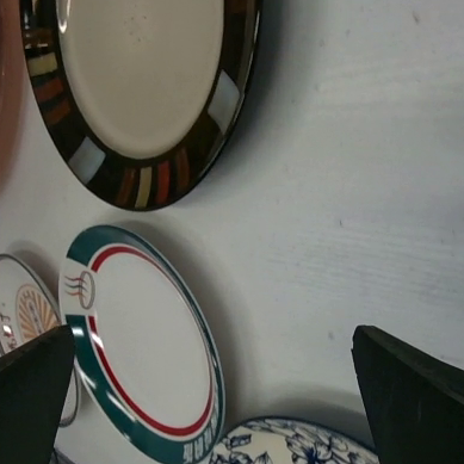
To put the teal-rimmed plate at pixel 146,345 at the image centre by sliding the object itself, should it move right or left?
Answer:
right
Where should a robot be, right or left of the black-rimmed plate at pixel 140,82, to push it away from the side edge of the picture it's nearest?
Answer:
left
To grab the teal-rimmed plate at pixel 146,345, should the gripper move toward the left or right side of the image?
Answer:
left
